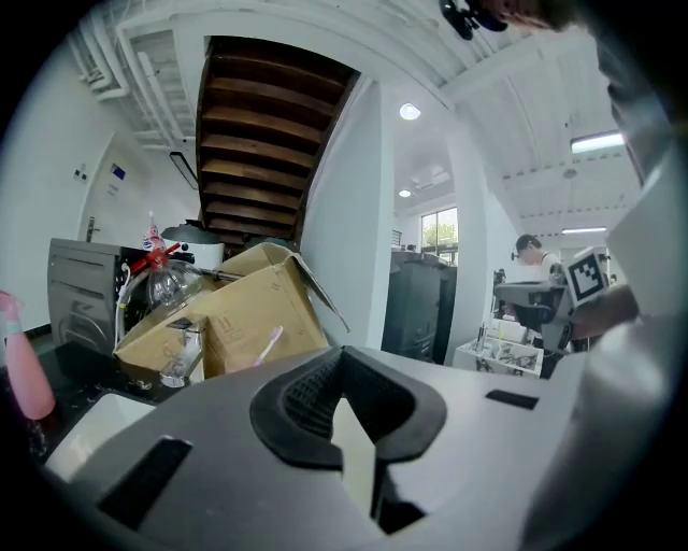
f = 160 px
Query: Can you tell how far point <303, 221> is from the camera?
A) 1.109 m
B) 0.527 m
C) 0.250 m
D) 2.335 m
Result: D)
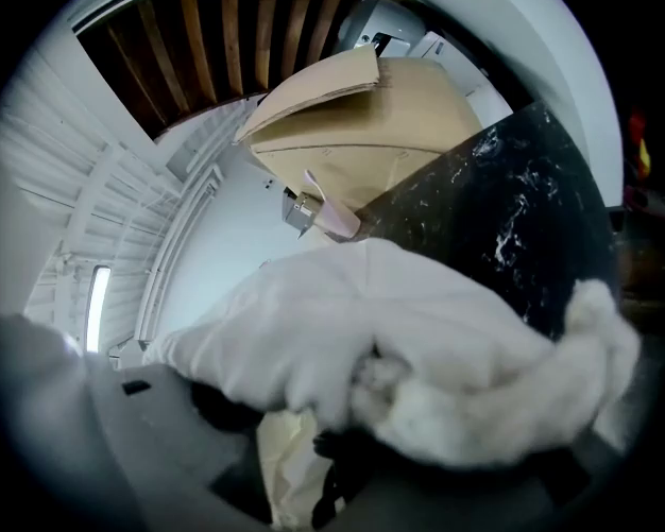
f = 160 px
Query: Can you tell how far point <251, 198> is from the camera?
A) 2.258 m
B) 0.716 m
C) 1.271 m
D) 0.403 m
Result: A)
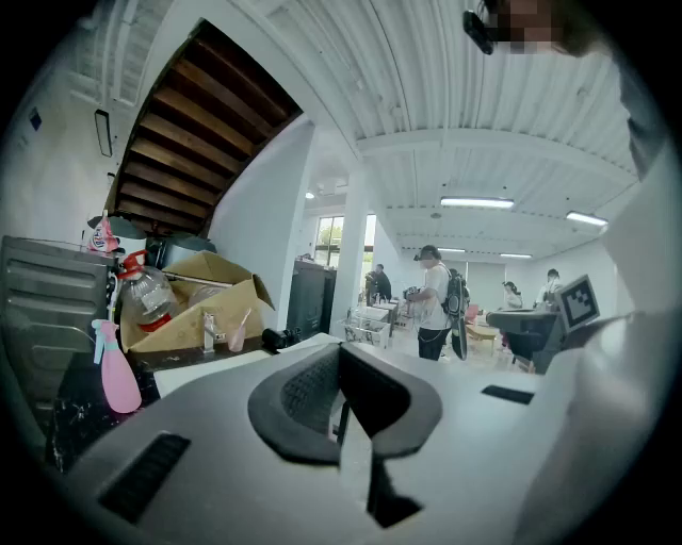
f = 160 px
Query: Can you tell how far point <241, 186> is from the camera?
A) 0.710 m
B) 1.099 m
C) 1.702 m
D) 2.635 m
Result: C)
